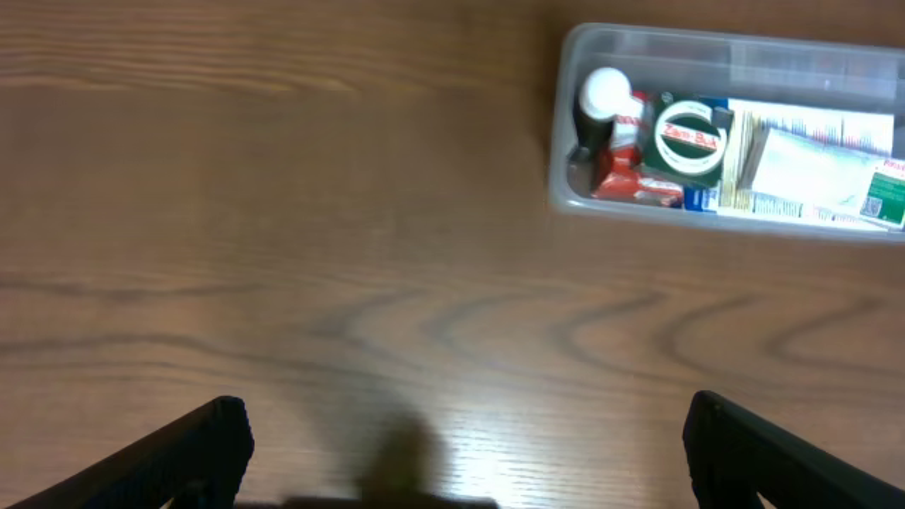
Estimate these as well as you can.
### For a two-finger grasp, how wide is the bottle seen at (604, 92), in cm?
3.0 cm

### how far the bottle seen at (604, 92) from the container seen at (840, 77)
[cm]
20.0 cm

